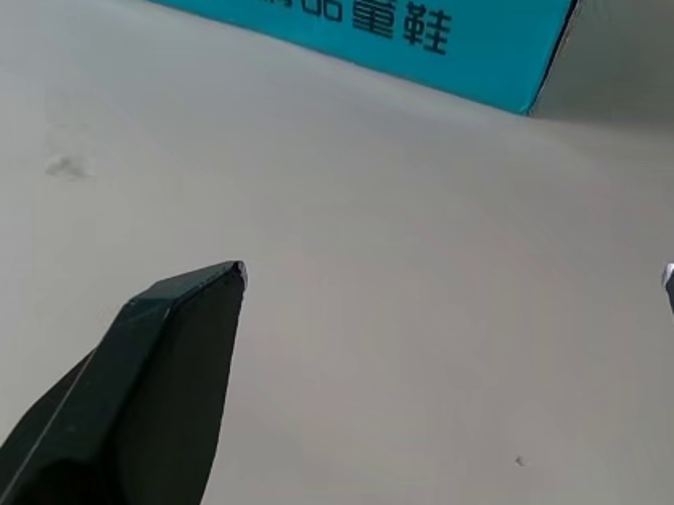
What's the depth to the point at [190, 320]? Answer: 8.0 cm
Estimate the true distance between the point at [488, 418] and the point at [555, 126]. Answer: 12.7 cm
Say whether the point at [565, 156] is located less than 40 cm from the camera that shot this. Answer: yes
